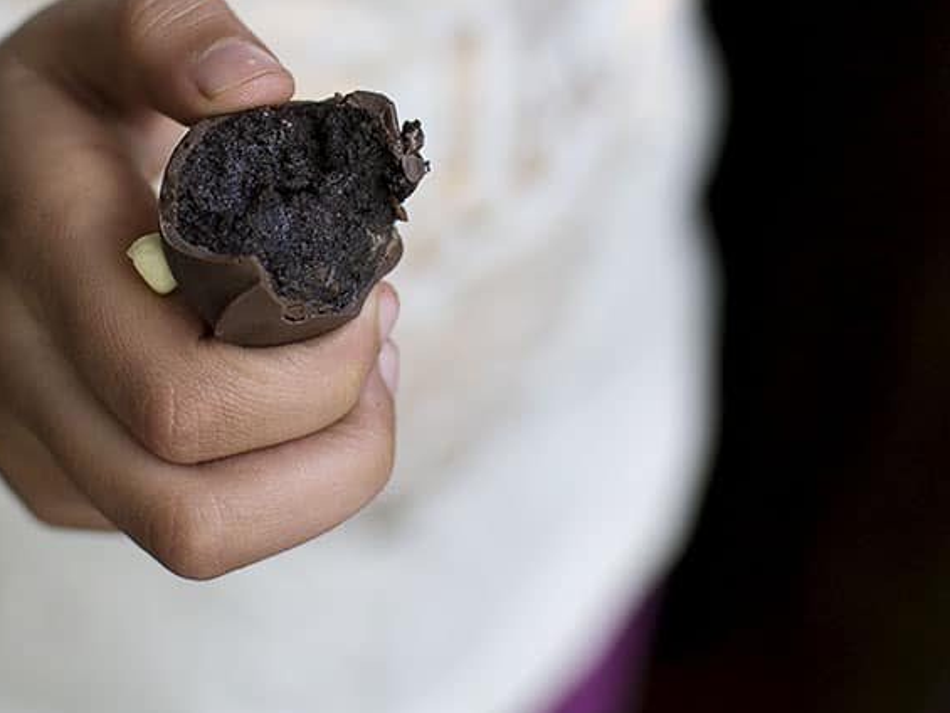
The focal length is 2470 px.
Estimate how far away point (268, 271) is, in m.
0.349
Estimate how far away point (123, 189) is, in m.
0.381
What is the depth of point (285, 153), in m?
0.359
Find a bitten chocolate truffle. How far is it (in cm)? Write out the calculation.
Pixel: (288, 212)
Edge pixels: (184, 298), (414, 120)
Size in pixels = √((414 − 184)² + (298 − 120)²) = 291 px
True size ≈ 4.2 cm
Depth = focal length × true size / size in pixels = 2470 × 4.2 / 291 = 35.6 cm
